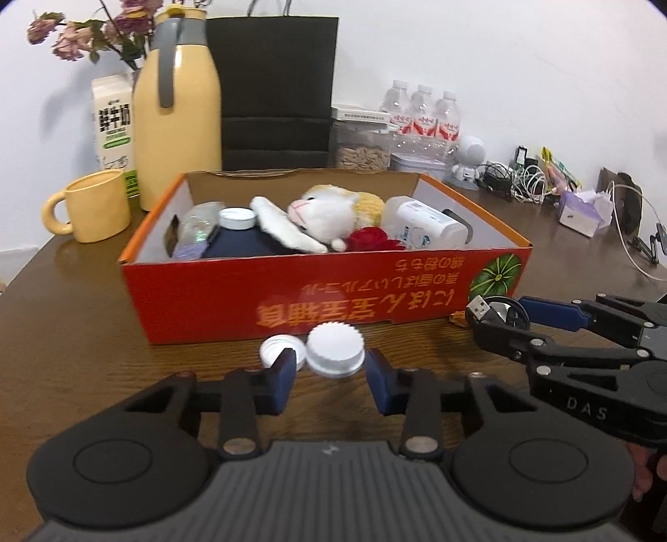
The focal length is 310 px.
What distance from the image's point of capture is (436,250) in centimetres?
20.8

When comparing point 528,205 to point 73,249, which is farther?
point 528,205

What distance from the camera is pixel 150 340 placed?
19.8 centimetres

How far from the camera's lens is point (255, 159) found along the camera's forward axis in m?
0.53

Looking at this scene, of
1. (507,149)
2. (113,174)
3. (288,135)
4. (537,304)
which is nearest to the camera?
(537,304)

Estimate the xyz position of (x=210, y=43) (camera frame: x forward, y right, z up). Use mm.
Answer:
(400, -212, 415)

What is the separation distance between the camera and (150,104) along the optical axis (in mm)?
316

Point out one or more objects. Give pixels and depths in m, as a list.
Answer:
- large white cap (334, 350): 0.198 m
- white bottle (429, 224): 0.274 m
- red cardboard box (292, 292): 0.199 m
- yellow mug (93, 207): 0.304 m
- yellow thermos (176, 112): 0.334 m
- black paper bag (274, 91): 0.471 m

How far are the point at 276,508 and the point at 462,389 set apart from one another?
7.1 centimetres

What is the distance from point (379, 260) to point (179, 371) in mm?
154

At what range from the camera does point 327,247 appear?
289 mm

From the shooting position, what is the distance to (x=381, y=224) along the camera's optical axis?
1.059 ft

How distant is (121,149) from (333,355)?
0.50m

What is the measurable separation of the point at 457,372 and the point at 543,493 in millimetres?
180

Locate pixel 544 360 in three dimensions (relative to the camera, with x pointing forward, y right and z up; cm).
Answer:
(12.6, 10.7, -4.1)

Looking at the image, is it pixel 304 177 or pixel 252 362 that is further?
pixel 304 177

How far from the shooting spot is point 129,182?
0.45 m

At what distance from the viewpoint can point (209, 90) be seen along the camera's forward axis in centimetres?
35.6
